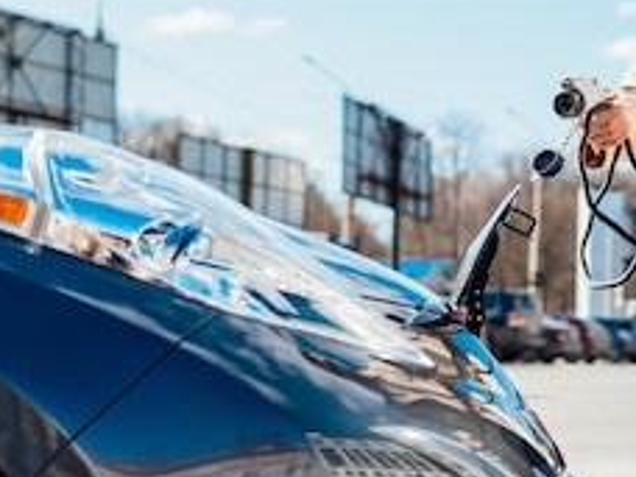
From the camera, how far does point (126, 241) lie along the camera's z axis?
223cm

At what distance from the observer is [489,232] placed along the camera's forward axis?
3.16m

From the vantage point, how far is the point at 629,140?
11.3 feet

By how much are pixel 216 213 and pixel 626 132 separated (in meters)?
1.25

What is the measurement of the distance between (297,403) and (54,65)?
3308 cm

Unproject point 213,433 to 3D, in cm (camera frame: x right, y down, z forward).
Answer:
(-14, 27, 209)

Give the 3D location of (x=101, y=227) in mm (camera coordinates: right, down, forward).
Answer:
(-315, -16, 2243)

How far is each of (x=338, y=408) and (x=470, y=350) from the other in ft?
1.95

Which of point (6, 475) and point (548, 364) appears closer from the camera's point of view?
point (6, 475)

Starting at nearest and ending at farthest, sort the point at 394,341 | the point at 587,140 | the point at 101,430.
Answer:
the point at 101,430, the point at 394,341, the point at 587,140

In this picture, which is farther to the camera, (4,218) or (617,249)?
(617,249)

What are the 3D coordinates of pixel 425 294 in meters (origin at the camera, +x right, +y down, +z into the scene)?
(0.21, 0.11, 2.94)

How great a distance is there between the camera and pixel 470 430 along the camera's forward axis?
238cm

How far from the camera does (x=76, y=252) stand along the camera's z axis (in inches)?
85.6

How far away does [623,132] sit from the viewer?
3.41 meters

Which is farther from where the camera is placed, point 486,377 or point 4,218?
point 486,377

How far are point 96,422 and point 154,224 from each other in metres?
0.36

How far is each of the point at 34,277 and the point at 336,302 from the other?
51 cm

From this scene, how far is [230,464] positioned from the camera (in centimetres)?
208

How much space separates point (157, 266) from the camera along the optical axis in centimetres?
220

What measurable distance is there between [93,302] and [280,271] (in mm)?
384

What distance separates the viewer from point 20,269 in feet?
7.00

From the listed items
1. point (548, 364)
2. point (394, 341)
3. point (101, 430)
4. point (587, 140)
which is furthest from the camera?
point (548, 364)
